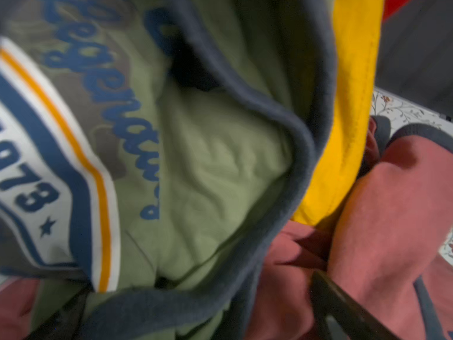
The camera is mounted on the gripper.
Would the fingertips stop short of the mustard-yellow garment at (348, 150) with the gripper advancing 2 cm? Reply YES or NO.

YES

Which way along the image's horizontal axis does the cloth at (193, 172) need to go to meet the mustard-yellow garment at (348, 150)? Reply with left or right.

right

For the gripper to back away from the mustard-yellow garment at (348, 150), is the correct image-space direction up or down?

down

